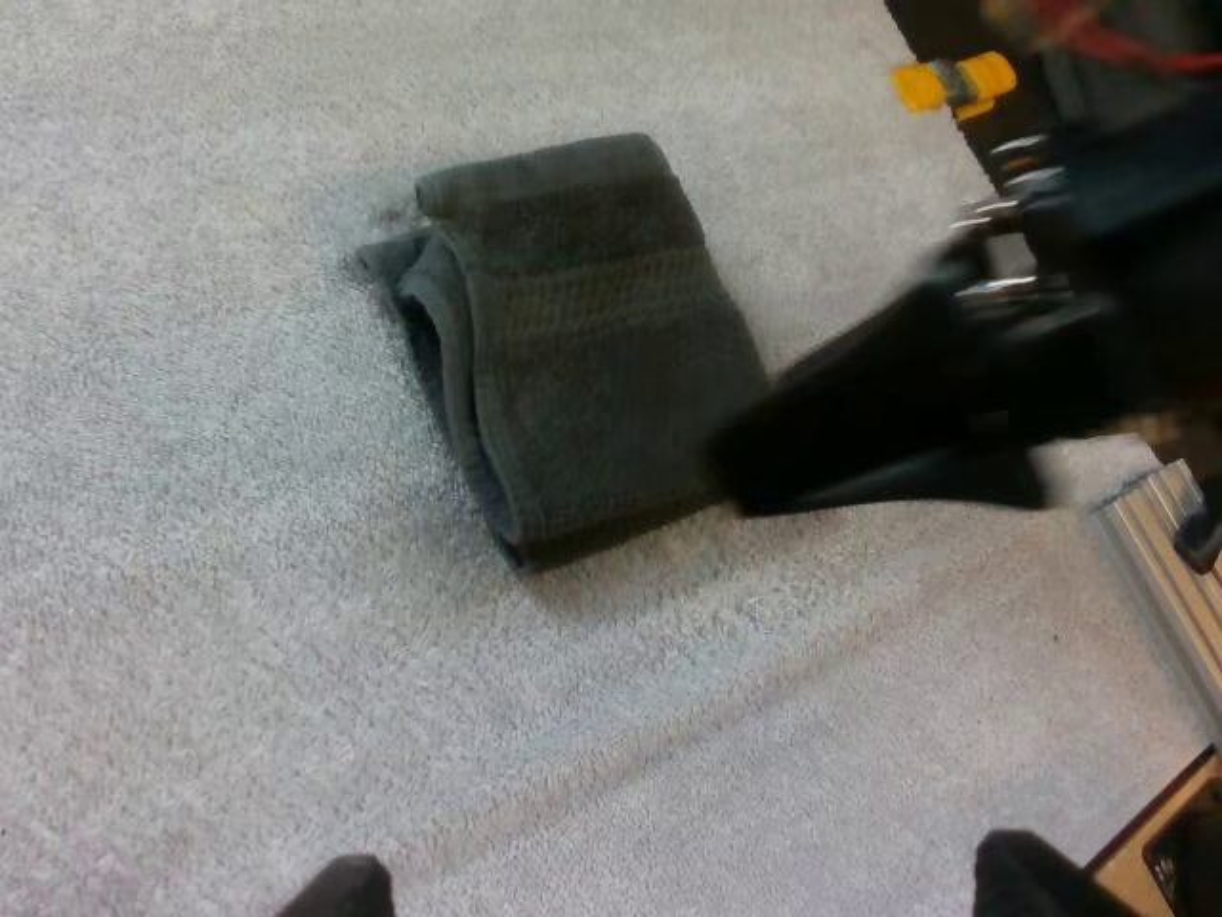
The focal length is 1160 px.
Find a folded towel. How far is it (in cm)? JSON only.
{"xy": [575, 365], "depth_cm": 37.5}
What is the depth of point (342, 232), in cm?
36.1
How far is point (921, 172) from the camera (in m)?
0.564
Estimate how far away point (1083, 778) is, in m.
0.470
